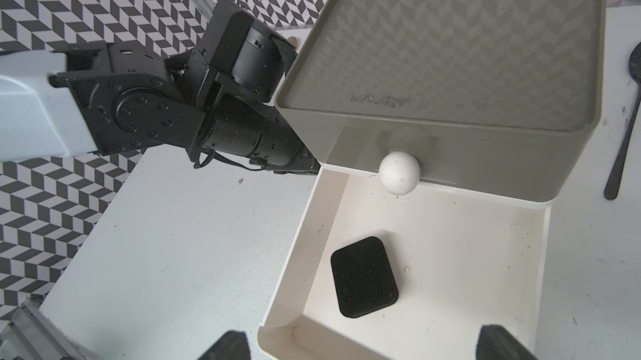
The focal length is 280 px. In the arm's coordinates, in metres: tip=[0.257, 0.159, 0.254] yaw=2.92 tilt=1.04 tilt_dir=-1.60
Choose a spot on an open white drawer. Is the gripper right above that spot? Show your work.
Open white drawer: pixel (467, 261)
Going straight down, the gripper lands at: (419, 354)
Offset right in the picture ≈ 0.052 m
Offset up in the picture ≈ 0.067 m
Picture right, in the arm's axes = (cos(yaw), sin(yaw)) = (cos(2.92), sin(2.92)) = (-0.976, 0.220)
Picture up, in the arm's axes = (-sin(yaw), cos(yaw)) = (-0.220, -0.976)
Move = offset right · picture right + offset up · picture up = 0.052 · (-0.976, 0.220) + 0.067 · (-0.220, -0.976) = (-0.065, -0.054) m
Goal = tip + move = (0.257, 0.159) + (-0.065, -0.054) = (0.192, 0.105) m
Length of the move = √((-0.065)² + (-0.054)²) = 0.085 m
Lined up (within 0.02 m)? 0.085 ≥ 0.02, so no
